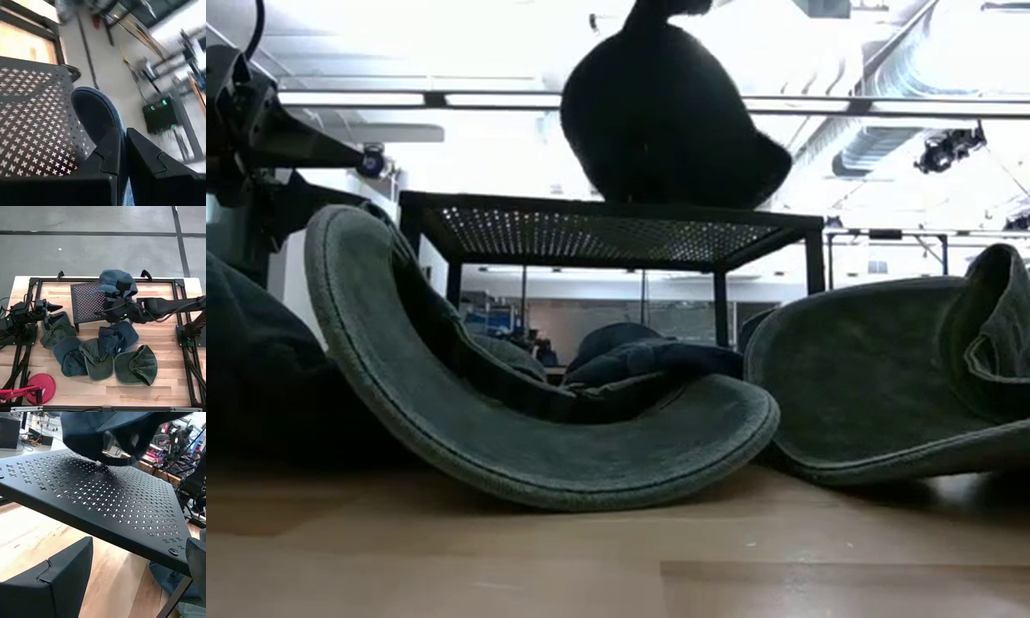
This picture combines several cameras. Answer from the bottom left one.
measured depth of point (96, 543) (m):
0.41
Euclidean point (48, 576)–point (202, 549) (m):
0.07
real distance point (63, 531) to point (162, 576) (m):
0.22
